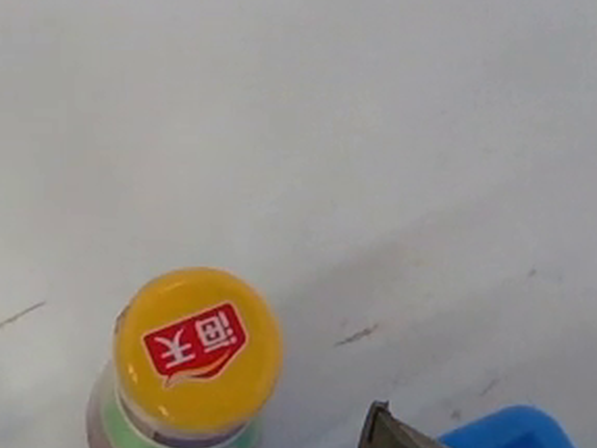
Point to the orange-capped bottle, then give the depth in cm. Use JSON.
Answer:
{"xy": [188, 355], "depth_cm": 17.0}

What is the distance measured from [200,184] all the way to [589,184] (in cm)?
16.8

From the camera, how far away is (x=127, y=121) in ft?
1.29

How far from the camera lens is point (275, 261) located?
382 mm

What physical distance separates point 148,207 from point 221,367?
0.717ft

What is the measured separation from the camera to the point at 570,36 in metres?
0.45

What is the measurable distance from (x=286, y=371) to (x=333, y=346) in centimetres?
2.2

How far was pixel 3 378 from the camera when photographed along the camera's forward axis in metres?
0.34

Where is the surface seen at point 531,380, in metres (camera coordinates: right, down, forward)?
(0.093, 0.064, 0.384)

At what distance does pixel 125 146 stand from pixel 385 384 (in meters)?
0.15

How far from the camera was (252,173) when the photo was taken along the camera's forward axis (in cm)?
39.4

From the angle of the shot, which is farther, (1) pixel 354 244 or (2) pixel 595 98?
(2) pixel 595 98

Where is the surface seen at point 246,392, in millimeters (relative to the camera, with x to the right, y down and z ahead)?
(-10, 32, 172)

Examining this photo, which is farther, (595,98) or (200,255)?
(595,98)

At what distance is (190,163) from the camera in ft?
1.28

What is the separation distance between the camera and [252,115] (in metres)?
0.40

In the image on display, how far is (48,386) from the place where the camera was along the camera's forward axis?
34.6cm

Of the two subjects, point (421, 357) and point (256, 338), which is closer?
point (256, 338)
